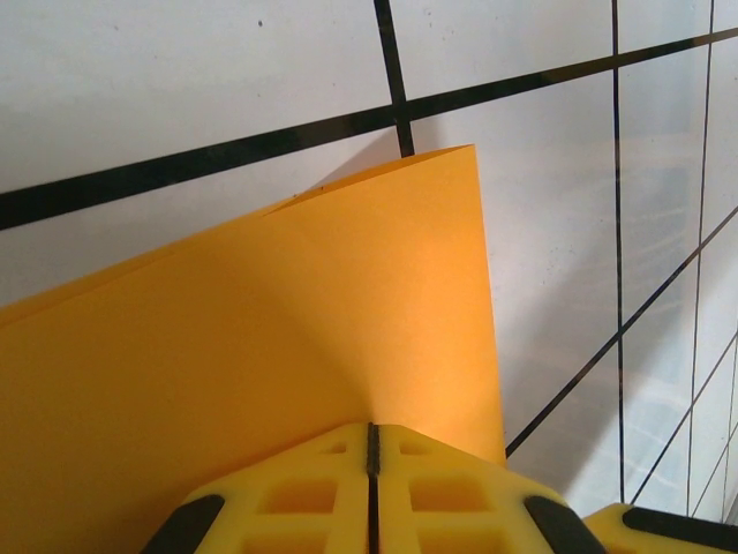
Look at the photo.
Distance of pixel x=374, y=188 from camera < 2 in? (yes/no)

no

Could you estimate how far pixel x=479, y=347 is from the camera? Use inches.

4.4

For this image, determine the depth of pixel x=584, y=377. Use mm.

164

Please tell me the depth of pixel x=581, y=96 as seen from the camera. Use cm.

13.5

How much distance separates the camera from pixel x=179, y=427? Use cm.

6.8

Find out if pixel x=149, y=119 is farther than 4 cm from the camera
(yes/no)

yes

